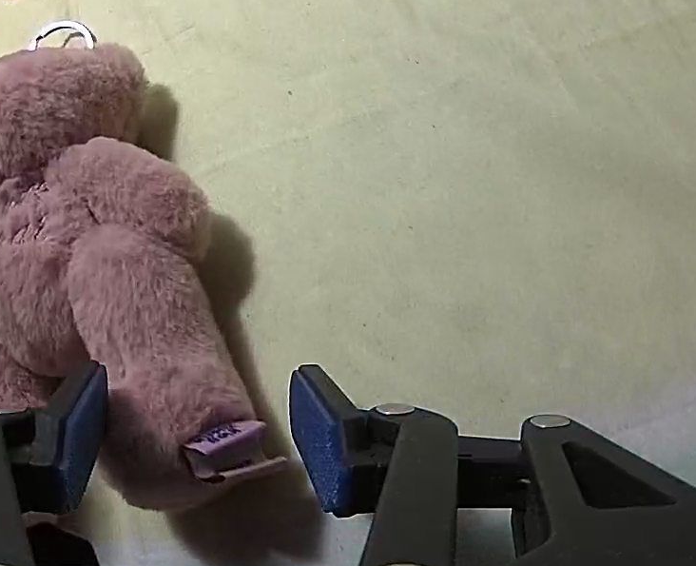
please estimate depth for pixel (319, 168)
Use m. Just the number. 0.198
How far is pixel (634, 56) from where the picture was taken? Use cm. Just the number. 17.2
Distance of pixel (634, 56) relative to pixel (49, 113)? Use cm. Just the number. 16.4
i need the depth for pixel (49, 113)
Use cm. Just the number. 18.6
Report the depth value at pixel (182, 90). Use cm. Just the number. 22.8
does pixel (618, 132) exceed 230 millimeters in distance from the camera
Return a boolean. false
